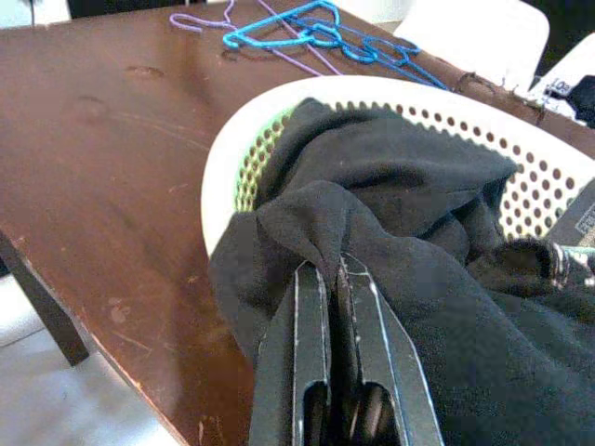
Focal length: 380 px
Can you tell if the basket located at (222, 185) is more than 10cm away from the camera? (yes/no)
Yes.
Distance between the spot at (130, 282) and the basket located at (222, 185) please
12.9cm.
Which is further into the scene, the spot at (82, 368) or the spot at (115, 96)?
The spot at (82, 368).
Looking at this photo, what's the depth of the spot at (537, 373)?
8.5cm.
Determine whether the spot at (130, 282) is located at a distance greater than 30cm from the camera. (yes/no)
No.
